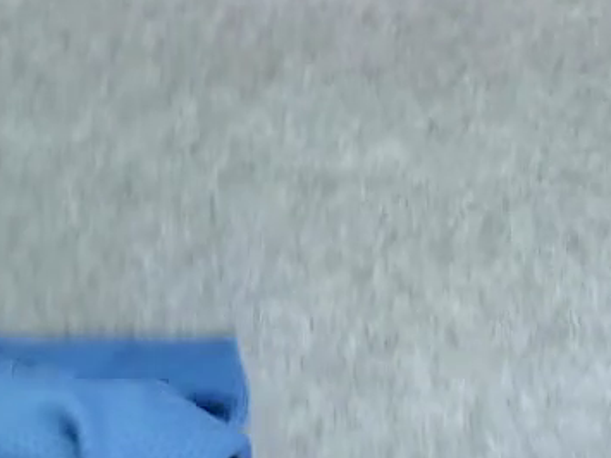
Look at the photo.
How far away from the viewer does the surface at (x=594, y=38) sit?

53.1 cm.

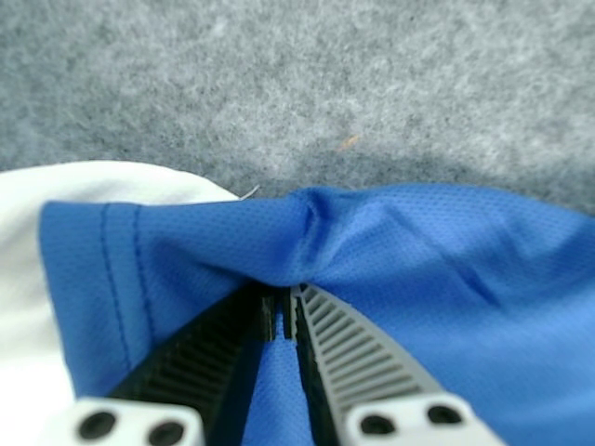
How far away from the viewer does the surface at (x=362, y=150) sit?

11.4 cm.

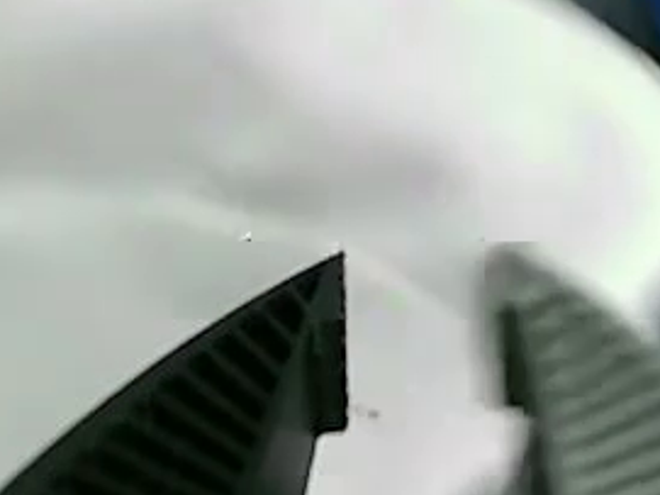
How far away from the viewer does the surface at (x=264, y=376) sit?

11.5 cm.

